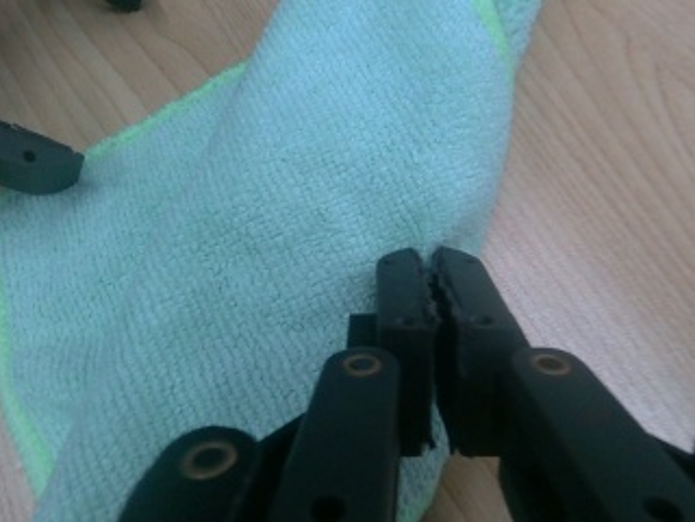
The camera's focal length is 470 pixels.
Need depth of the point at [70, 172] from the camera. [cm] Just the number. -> 14.1
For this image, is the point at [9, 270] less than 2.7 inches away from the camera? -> No
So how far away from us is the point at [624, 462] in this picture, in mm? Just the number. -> 48
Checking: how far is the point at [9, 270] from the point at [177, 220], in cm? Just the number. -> 6.4
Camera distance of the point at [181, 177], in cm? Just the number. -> 13.8
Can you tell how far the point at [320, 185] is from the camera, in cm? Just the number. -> 10.2
